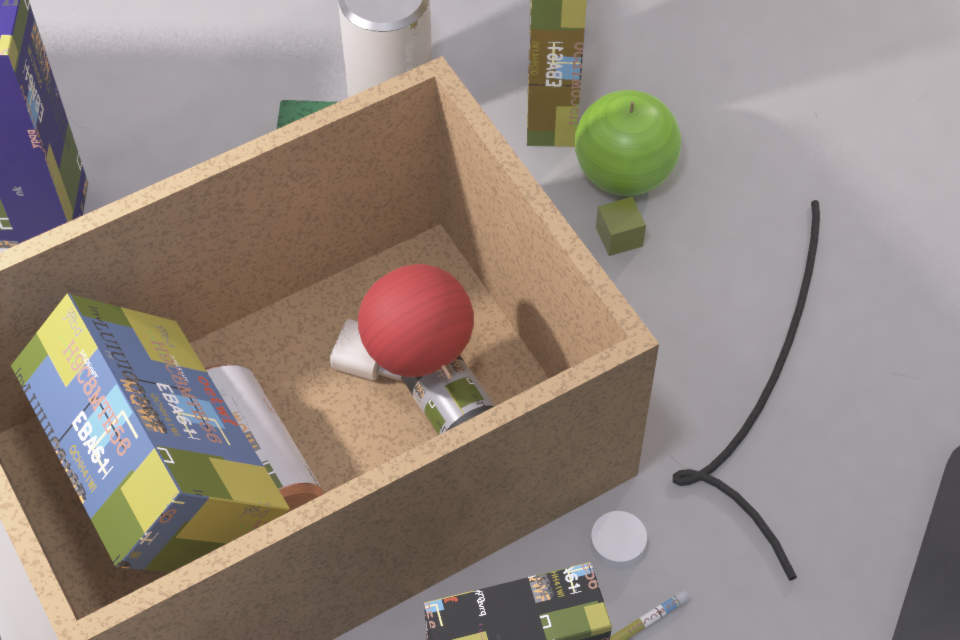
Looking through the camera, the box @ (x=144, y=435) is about 0.980 m away.
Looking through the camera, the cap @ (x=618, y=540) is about 1.115 m away.
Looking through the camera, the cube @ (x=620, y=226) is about 1.231 m away.
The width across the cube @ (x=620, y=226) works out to 0.034 m.
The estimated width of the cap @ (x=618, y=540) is 0.036 m.
